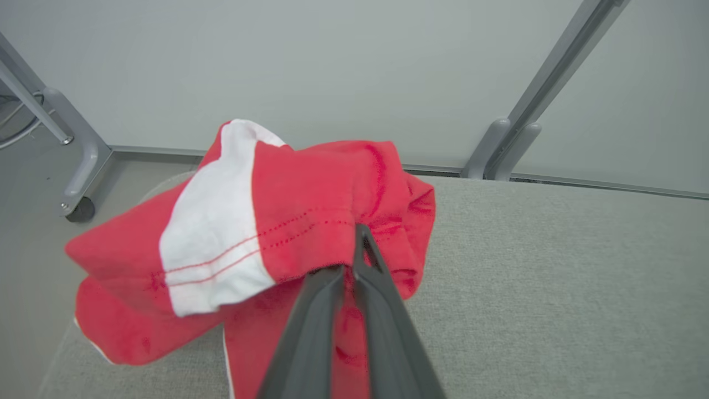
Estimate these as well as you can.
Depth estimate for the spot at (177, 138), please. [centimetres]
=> 57.2 centimetres
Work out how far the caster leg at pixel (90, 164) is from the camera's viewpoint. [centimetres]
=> 59.8 centimetres
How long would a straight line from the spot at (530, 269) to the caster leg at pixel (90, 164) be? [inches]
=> 34.3 inches
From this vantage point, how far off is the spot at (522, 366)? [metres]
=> 0.212 metres
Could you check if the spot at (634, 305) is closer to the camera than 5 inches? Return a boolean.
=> False
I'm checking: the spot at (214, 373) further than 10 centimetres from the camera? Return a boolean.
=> True
